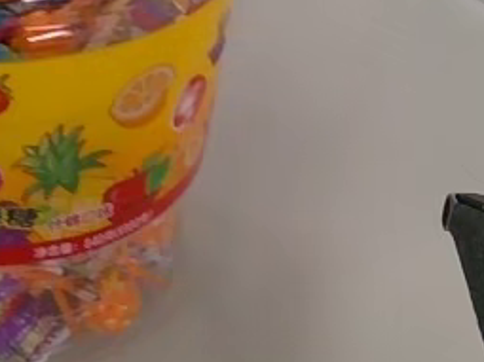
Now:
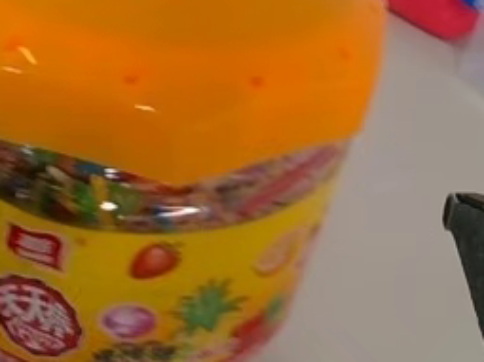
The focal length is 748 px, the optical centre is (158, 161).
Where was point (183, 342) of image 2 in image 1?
[42, 203]
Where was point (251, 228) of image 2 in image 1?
[92, 60]
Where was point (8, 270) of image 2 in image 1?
out of view
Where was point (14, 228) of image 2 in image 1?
out of view
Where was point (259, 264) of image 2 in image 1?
[116, 109]
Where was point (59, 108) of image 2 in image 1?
out of view
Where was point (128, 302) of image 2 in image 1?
out of view
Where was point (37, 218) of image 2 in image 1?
out of view
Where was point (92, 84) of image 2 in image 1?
out of view
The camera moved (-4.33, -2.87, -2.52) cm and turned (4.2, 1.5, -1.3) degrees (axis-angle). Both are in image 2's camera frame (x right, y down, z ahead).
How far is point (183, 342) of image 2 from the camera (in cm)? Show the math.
In image 1: (42, 203)
Lens distortion: small
With the camera's turn undone = (42, 203) rotated by (-4.2, -1.5, 1.3) degrees = (19, 256)
Shift in x = 19 - 183 = -164 px
Pixels from centre = 19 - 158 = -139 px
Depth = (focal length · move right - pixels from centre · move ahead) / shift = (748 · (-4.33) - (-139) · (-2.52)) / (-164) = (-3238.84 - 350.28) / (-164) = -3589.12 / (-164) = 21.9 cm
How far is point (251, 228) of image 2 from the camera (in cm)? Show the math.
In image 1: (92, 60)
Lens distortion: small
With the camera's turn undone = (92, 60) rotated by (-4.2, -1.5, 1.3) degrees = (74, 114)
Shift in x = 74 - 251 = -177 px
Pixels from centre = 74 - 158 = -84 px
Depth = (focal length · move right - pixels from centre · move ahead) / shift = (748 · (-4.33) - (-84) · (-2.52)) / (-177) = (-3238.84 - 211.68) / (-177) = -3450.52 / (-177) = 19.5 cm
